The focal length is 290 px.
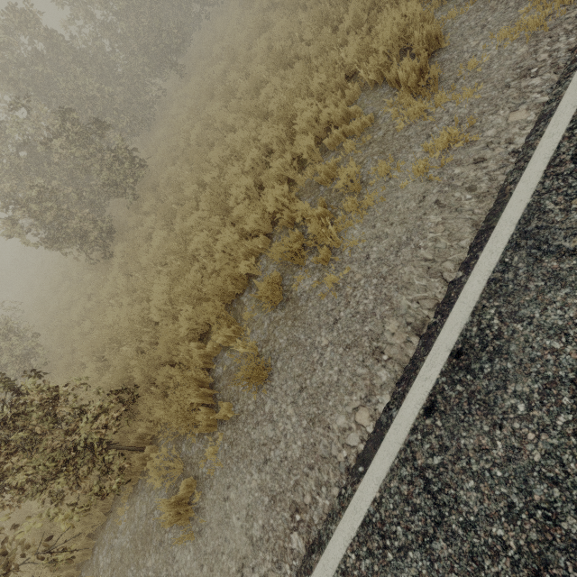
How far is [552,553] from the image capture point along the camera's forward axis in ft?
6.16

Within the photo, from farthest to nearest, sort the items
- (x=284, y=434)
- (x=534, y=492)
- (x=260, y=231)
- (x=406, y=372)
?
(x=260, y=231), (x=284, y=434), (x=406, y=372), (x=534, y=492)

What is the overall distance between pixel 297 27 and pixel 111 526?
1294 cm

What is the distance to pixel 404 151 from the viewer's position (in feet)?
14.2

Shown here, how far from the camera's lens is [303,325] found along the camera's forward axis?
4.20 m

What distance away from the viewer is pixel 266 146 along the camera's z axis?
289 inches

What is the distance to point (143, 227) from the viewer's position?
1016cm

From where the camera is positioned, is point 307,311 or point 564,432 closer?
point 564,432

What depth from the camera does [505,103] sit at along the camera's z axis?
3.62 metres

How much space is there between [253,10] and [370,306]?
1599 centimetres

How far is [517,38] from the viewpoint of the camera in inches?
154

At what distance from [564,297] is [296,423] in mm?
2998

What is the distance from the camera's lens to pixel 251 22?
11.2 metres

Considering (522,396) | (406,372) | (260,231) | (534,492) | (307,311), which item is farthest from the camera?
(260,231)

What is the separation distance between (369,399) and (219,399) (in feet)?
8.37

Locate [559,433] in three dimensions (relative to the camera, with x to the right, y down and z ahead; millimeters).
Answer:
(1948, 1040, 2074)

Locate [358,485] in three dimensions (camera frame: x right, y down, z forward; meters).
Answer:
(0.68, 1.91, 2.80)

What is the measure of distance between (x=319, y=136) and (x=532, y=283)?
16.1 ft

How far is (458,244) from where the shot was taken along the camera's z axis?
3242mm

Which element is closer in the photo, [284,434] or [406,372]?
[406,372]

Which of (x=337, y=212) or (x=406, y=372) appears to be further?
(x=337, y=212)

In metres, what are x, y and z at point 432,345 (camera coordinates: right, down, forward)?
(1.44, 0.57, 2.90)

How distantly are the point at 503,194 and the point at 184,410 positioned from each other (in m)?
5.17
